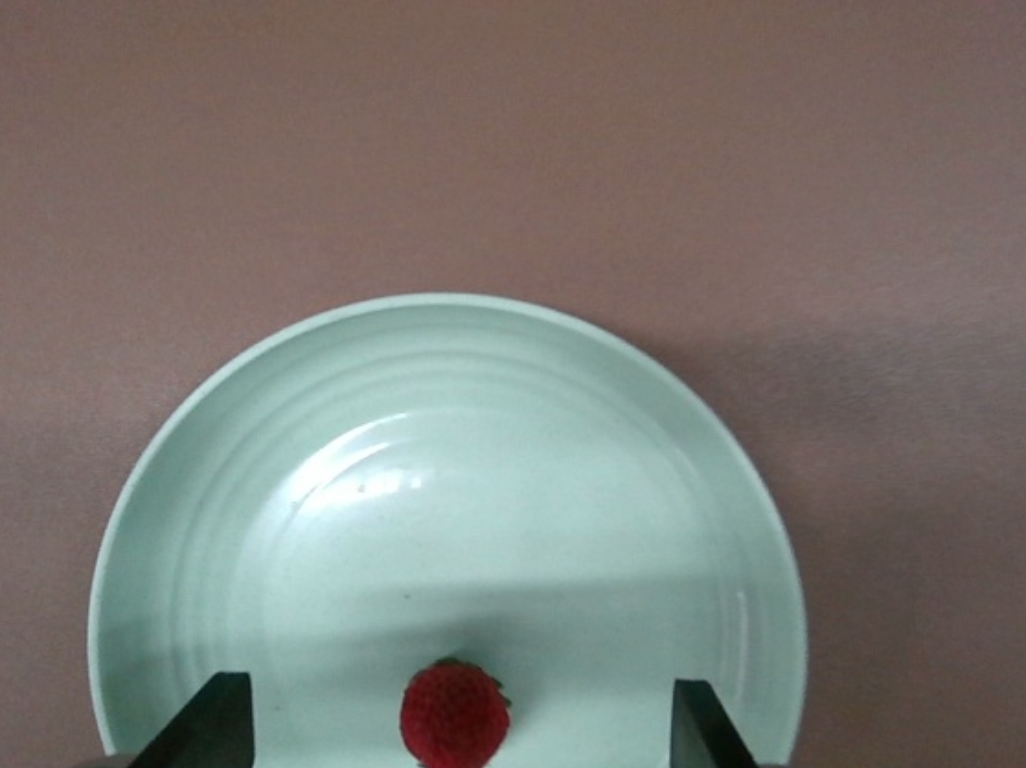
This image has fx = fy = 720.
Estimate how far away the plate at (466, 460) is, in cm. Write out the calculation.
Real size ≈ 19.6 cm
Opposite edges: (92, 587), (800, 587)
Apparent size = 800 − 92 = 708 px
Distance = focal length × real size ÷ apparent size = 720 × 19.6 ÷ 708 = 19.9 cm
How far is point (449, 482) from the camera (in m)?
0.216
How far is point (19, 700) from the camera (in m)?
0.229
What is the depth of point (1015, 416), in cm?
21.7
